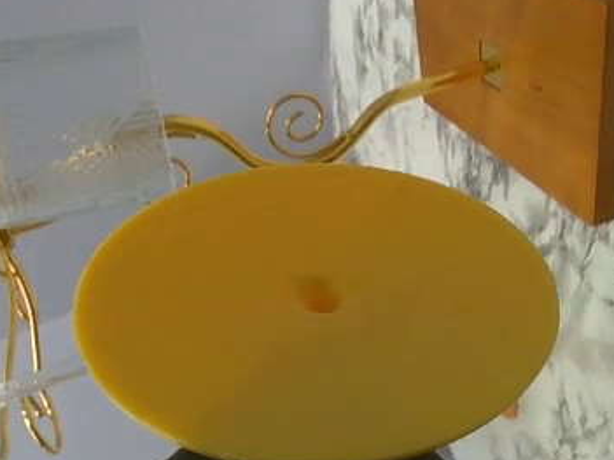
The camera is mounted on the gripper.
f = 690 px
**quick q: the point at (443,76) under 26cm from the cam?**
no

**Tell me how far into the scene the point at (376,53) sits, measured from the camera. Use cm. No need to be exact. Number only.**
67

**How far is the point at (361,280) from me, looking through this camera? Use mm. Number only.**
107

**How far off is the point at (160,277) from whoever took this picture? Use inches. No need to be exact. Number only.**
4

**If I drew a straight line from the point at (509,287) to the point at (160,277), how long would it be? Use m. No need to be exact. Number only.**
0.05

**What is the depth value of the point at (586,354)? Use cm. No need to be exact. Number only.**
45

